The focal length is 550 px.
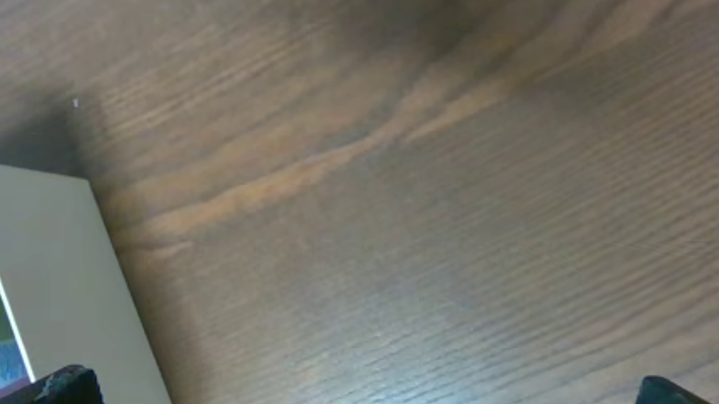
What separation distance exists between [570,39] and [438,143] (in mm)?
89

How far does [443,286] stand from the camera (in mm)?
298

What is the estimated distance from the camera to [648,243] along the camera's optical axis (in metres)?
0.28

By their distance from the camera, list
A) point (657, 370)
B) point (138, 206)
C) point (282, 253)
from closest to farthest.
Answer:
point (657, 370), point (282, 253), point (138, 206)

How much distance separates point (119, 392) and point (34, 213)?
10.5 cm

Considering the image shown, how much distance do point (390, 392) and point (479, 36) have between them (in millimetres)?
202

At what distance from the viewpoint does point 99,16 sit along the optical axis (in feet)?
1.17

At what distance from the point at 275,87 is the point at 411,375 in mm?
182

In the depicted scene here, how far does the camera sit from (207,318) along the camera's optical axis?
0.32 metres

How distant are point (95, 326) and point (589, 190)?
271mm

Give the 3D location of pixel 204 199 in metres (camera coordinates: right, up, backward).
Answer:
(-0.093, 0.001, -0.331)

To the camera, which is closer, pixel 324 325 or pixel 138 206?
pixel 324 325

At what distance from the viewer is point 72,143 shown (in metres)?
0.35

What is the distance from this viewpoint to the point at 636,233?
0.28 meters

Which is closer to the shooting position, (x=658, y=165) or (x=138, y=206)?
(x=658, y=165)

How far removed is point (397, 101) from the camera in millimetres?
312

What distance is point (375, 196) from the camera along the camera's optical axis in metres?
0.31

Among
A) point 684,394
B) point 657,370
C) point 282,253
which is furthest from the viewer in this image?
point 282,253

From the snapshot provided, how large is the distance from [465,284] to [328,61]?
0.15 metres

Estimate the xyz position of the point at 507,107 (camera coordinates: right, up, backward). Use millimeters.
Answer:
(80, 51, -299)

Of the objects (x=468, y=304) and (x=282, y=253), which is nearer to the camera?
(x=468, y=304)

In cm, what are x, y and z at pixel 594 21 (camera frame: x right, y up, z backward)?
(12.5, 9.6, -29.3)

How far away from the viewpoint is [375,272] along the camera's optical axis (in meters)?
0.31
